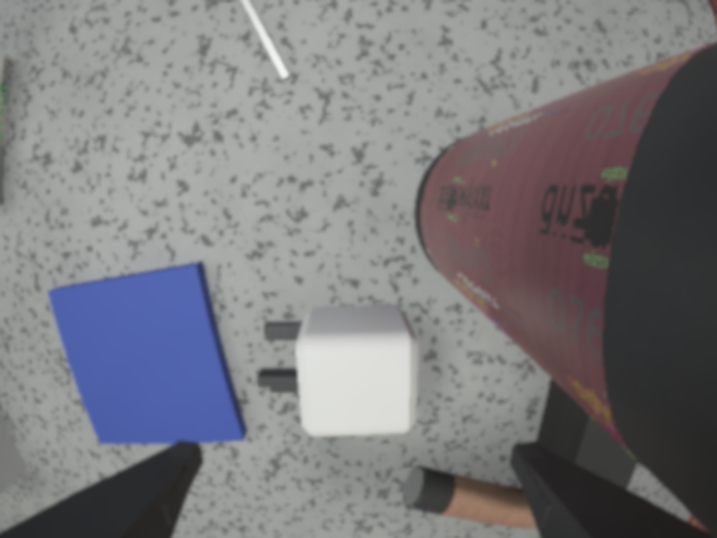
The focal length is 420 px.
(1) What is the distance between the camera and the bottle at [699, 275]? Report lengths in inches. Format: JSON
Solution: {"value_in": 1}
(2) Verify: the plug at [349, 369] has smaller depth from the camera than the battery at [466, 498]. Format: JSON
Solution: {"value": true}
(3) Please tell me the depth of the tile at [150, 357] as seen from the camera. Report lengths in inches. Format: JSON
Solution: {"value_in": 6}
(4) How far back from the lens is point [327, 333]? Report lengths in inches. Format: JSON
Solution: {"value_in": 5}
